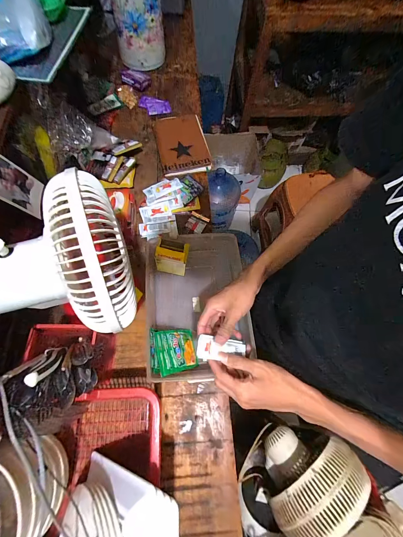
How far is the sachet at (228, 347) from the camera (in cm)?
37.8
